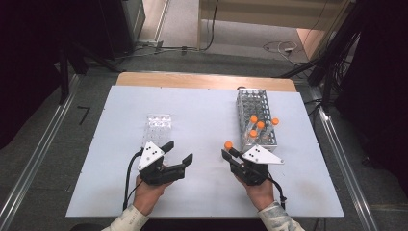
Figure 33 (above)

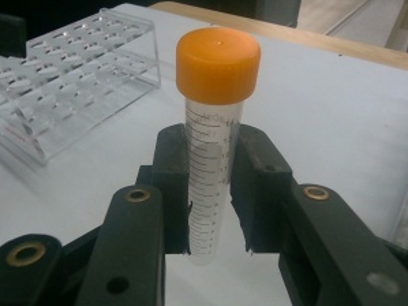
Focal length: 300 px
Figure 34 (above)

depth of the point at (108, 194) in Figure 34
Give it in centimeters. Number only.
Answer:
22.5
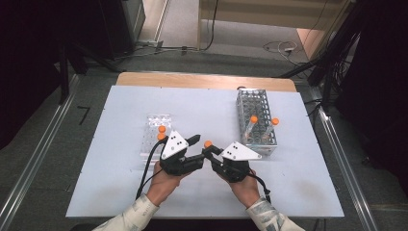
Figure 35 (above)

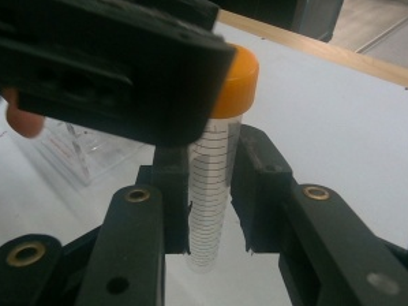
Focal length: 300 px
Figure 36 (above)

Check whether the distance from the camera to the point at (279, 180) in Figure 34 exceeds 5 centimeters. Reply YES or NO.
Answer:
YES.
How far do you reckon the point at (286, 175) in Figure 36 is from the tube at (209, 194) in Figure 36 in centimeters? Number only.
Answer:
2.7
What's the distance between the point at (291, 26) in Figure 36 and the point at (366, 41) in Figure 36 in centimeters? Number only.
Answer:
104.3
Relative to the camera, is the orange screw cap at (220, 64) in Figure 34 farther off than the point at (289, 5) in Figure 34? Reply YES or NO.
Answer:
NO.
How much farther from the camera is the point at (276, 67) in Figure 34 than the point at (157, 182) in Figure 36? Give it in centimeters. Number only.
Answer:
29.3
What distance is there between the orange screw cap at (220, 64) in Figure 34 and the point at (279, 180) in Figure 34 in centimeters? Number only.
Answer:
3.0
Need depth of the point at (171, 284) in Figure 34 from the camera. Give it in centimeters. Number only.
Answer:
17.7
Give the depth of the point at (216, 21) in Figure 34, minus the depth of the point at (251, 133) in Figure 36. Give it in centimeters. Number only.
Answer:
43.6
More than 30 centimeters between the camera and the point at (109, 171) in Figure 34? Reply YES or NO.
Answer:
NO.
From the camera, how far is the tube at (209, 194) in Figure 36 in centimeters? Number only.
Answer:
9.4
